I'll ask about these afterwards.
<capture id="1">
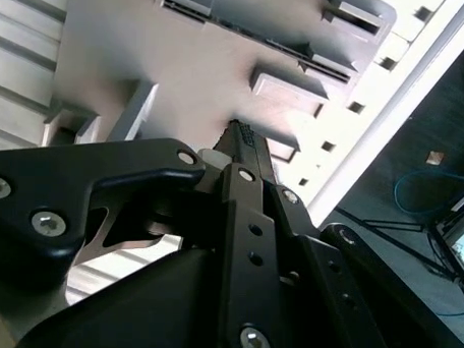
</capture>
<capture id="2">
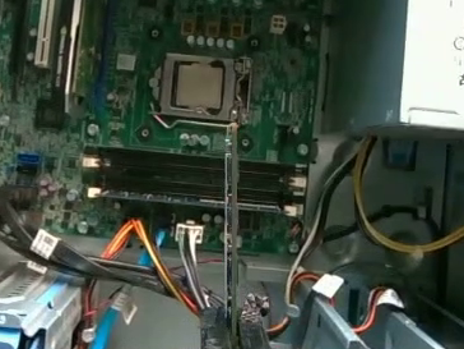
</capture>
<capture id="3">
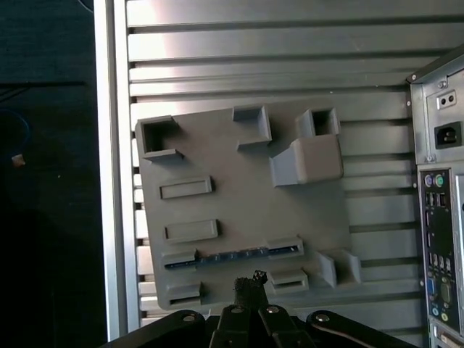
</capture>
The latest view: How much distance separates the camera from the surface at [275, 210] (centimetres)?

31.3 cm

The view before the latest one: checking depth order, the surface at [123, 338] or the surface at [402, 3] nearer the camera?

The surface at [402, 3]

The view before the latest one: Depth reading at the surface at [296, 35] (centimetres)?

37.9 cm

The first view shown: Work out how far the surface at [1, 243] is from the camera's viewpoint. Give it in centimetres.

6.9 cm

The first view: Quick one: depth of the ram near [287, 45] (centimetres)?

29.1 cm

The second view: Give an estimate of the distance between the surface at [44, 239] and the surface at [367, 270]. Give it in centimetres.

24.0 cm

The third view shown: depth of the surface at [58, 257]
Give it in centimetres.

108.4 cm

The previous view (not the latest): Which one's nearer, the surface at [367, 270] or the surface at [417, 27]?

The surface at [417, 27]

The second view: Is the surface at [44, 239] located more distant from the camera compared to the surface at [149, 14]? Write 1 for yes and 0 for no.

0

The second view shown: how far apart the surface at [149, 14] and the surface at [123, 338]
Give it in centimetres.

24.8 cm

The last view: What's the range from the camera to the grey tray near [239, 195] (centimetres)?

31.2 cm

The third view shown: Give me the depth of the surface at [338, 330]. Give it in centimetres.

10.2 cm

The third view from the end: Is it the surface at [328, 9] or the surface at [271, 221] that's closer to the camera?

The surface at [271, 221]

